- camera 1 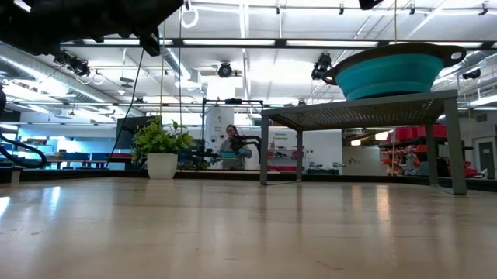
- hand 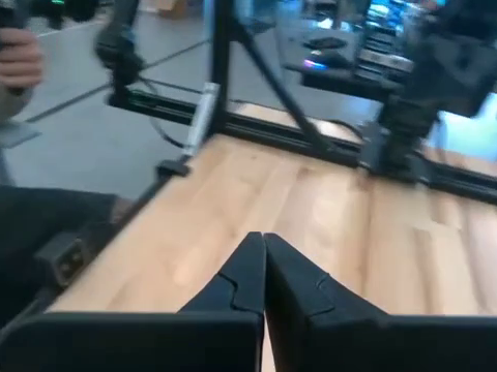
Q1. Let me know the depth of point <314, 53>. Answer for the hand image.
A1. roughly 99.5 cm

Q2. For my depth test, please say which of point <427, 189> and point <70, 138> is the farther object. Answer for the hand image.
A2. point <70, 138>

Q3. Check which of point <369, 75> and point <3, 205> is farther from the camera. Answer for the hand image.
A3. point <3, 205>

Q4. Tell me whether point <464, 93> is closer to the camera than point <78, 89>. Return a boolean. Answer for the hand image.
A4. true

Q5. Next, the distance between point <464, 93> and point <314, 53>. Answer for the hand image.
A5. roughly 75.1 cm

